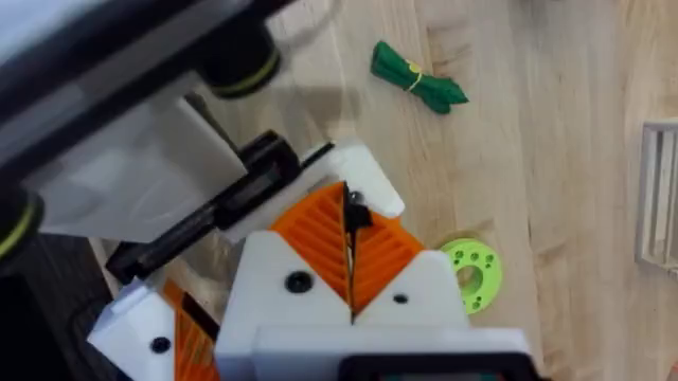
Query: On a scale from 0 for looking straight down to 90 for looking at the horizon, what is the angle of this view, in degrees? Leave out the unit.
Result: 17
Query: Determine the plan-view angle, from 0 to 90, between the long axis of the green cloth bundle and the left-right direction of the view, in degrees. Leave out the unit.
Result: 28
